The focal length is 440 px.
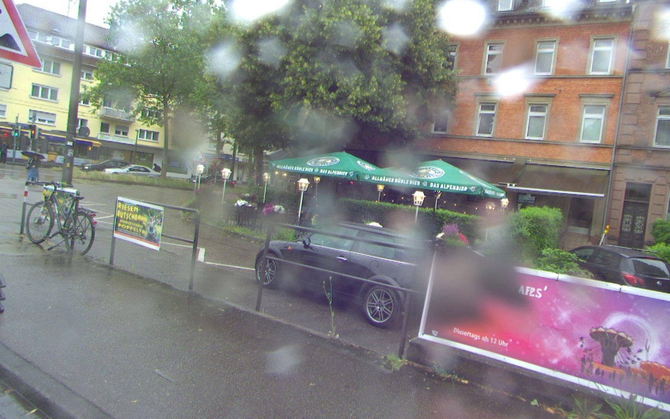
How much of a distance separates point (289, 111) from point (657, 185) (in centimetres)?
1773

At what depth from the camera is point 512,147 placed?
2382 cm

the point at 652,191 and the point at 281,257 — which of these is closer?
the point at 281,257

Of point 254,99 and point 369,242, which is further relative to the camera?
point 254,99

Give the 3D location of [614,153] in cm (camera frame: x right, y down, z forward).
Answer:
(1405, -271, 2094)

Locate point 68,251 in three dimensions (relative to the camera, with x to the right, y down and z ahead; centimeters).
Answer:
(-450, 69, 791)

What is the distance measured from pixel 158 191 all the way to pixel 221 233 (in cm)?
1697

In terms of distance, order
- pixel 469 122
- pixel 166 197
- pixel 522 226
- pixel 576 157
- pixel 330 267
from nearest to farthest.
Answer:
pixel 330 267, pixel 522 226, pixel 576 157, pixel 469 122, pixel 166 197

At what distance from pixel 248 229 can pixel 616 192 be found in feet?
58.4

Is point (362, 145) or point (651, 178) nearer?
point (651, 178)

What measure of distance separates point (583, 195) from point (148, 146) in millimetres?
52597

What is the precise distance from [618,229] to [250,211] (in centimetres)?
1774

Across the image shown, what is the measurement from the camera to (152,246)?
21.6 feet

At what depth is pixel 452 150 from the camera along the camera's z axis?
1015 inches

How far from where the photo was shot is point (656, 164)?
19.9m

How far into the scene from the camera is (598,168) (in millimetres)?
21403

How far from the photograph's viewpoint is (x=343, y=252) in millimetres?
7145

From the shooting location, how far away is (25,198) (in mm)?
8989

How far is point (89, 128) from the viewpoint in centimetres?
5359

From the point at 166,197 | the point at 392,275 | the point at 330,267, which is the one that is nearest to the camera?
the point at 392,275

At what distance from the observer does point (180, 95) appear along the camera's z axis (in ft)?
126

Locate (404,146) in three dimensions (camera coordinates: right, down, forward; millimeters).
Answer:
(3635, -3155, 22696)

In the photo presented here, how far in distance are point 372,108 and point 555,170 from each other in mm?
10426
